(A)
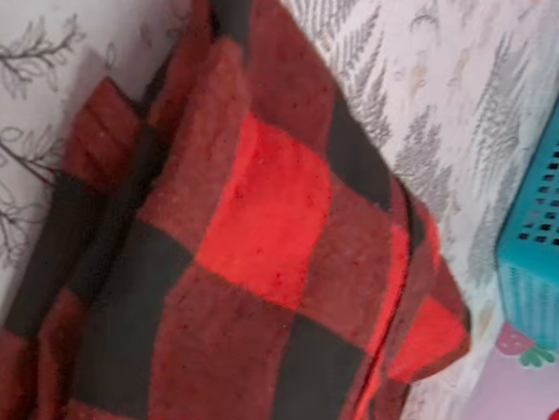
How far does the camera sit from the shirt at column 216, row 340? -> Approximately 138 mm
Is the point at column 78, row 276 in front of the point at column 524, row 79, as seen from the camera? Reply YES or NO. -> YES
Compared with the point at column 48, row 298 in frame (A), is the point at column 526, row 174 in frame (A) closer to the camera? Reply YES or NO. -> NO
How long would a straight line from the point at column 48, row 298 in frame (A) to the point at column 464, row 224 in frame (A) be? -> Approximately 378 mm
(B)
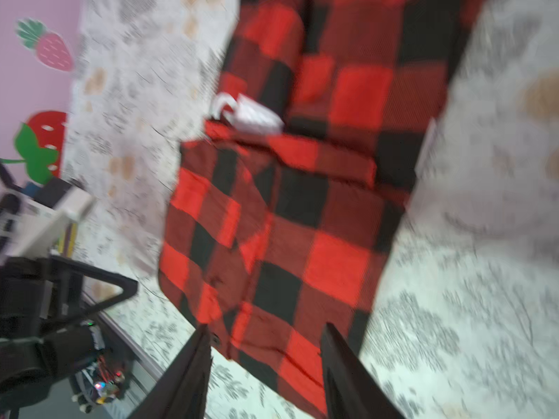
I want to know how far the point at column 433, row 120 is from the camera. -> Approximately 177 mm
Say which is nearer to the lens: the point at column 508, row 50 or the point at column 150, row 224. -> The point at column 508, row 50
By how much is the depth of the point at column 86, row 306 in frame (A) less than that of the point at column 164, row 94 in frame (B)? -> 192 mm
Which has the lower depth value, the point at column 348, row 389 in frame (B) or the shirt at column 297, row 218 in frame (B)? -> The point at column 348, row 389 in frame (B)
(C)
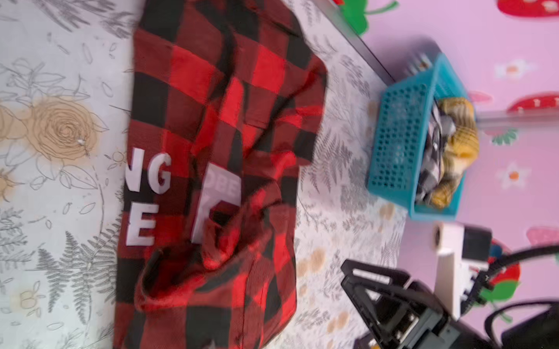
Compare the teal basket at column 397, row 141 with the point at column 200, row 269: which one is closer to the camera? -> The point at column 200, row 269
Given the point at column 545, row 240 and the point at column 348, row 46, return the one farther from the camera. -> The point at column 545, row 240
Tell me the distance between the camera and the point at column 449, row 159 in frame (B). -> Approximately 173 mm
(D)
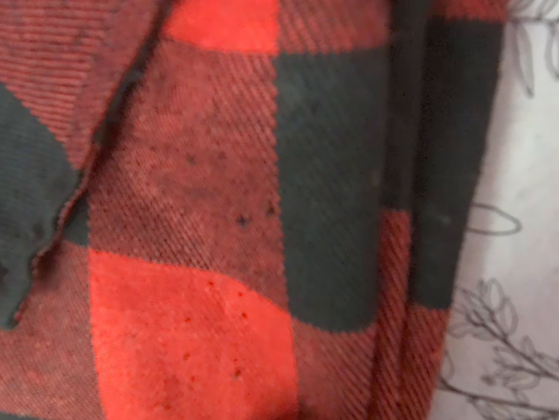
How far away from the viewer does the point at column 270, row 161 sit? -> Approximately 70 mm
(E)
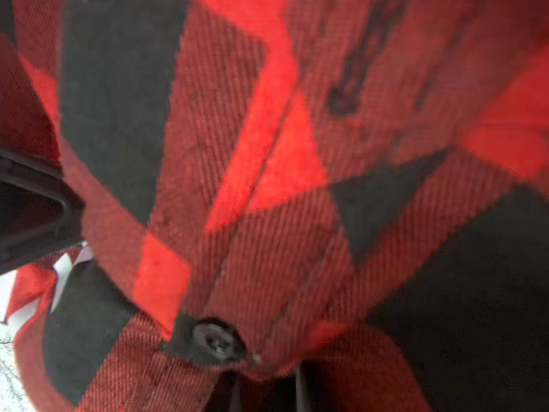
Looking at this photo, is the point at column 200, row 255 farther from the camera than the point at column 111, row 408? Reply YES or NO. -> NO
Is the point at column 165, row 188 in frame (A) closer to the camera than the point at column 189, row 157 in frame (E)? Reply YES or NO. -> NO
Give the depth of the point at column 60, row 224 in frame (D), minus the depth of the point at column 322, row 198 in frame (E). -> 23 mm
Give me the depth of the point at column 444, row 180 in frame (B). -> Approximately 175 mm
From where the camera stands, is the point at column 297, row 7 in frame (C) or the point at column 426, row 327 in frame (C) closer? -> The point at column 426, row 327 in frame (C)
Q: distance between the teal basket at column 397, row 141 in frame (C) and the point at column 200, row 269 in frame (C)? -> Approximately 392 mm
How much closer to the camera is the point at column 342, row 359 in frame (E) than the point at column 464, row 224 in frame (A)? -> 377 mm
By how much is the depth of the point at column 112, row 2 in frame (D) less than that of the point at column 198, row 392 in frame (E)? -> 25 mm
